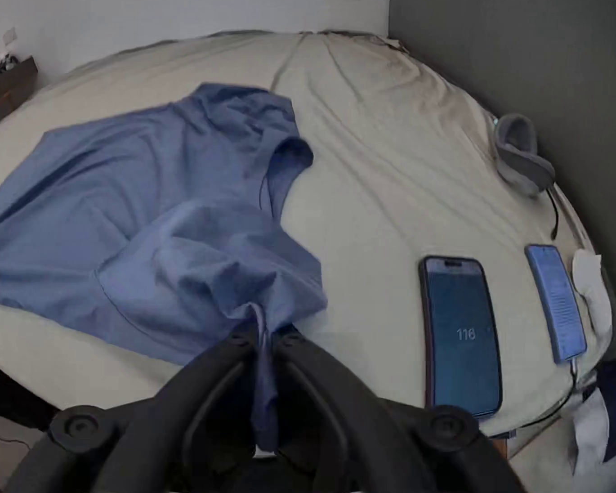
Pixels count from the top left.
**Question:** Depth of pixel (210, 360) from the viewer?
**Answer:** 7.9 cm

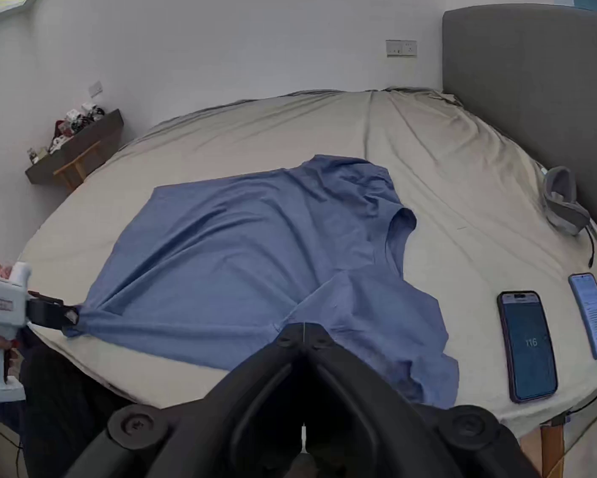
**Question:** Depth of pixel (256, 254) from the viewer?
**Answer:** 39.9 cm

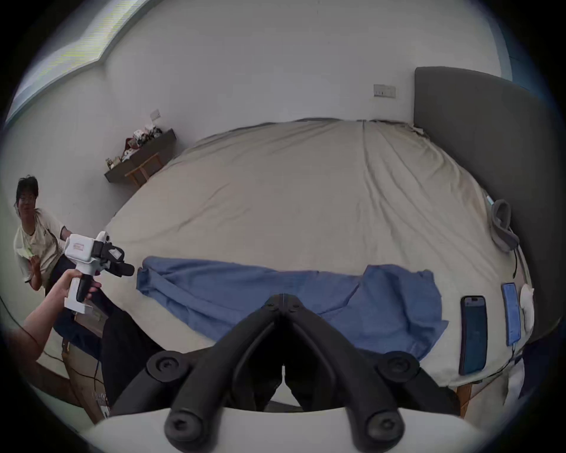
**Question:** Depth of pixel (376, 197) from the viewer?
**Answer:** 41.8 cm

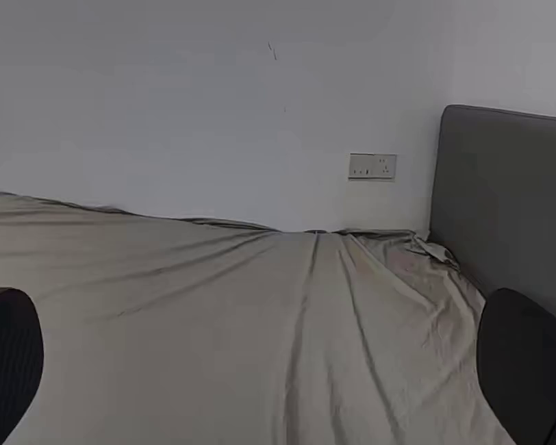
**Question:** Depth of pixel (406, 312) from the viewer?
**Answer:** 96.0 cm

